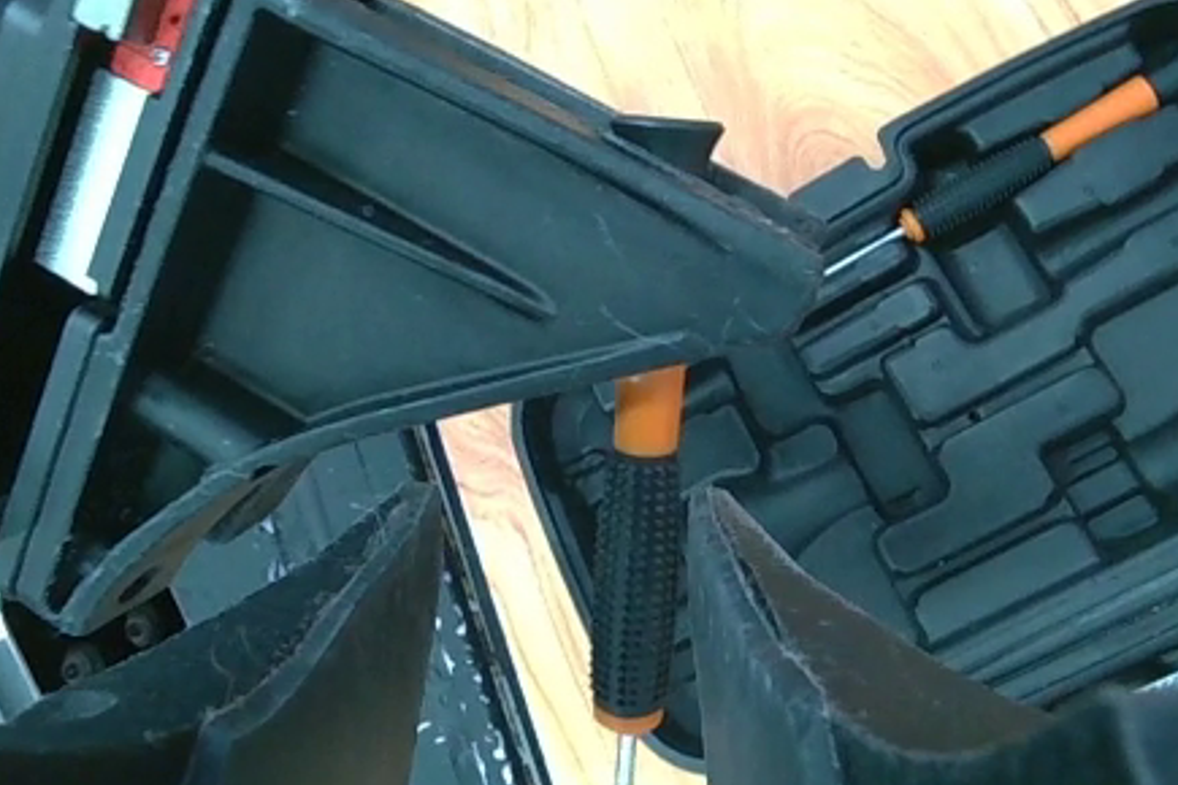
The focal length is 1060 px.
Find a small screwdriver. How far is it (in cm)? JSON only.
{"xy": [643, 523], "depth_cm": 15.7}
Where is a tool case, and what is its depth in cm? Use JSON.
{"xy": [1092, 437], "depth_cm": 29.6}
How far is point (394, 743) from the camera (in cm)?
11.7
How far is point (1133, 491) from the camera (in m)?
0.289
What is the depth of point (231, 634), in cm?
9.2
